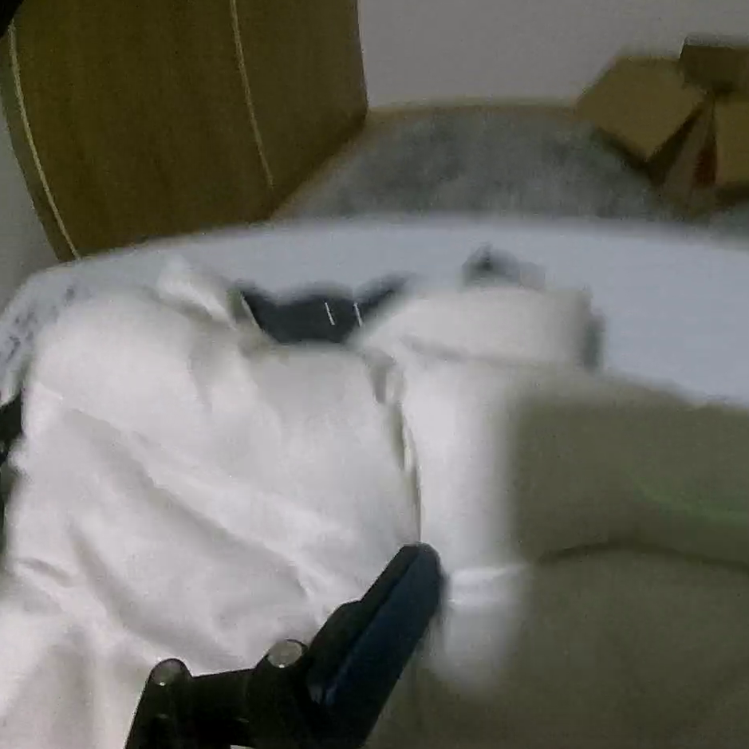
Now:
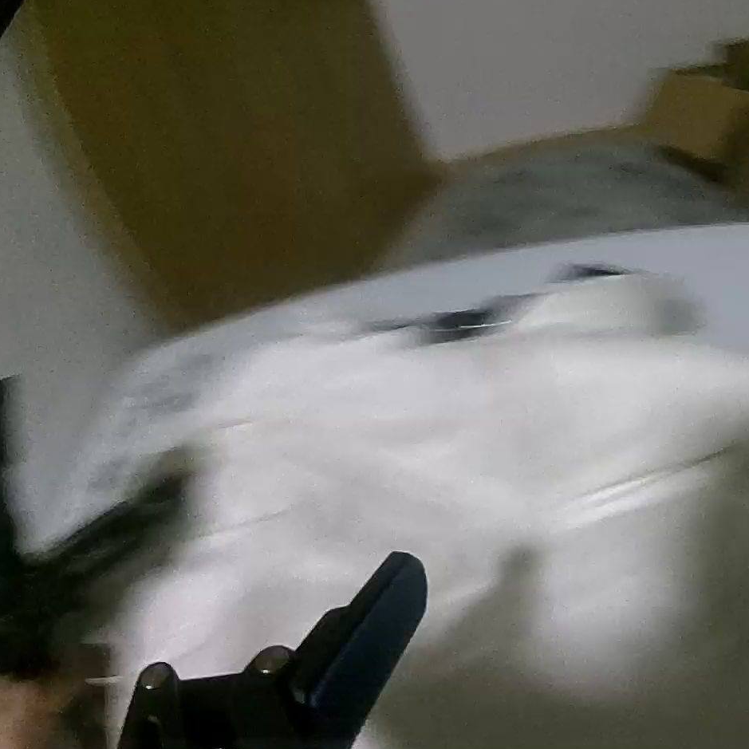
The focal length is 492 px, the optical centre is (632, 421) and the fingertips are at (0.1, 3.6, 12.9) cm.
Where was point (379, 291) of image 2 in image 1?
[272, 246]
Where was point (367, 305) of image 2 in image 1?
[250, 267]
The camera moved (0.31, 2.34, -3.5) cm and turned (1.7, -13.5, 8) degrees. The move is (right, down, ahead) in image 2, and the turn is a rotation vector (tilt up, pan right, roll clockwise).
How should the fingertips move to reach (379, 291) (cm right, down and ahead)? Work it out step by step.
Same point in image 1: (272, 246)
Lens distortion: too large to triangulate
Estimated depth ~ 28.2 cm
Right of the camera ~ -16.4 cm
Down from the camera ~ -8.5 cm
Offset = (right, down, depth) - fingertips = (-16.4, -8.5, 28.2) - (0.1, 3.6, 12.9) = (-16.5, -12.1, 15.3) cm
Between the fingers? no
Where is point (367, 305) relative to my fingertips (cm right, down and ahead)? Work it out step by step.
Same point in image 1: (250, 267)
Lens distortion: too large to triangulate
Estimated depth ~ 27.1 cm
Right of the camera ~ -16.6 cm
Down from the camera ~ -7.3 cm
Offset = (right, down, depth) - fingertips = (-16.6, -7.3, 27.1) - (0.1, 3.6, 12.9) = (-16.7, -10.9, 14.2) cm
Between the fingers? no
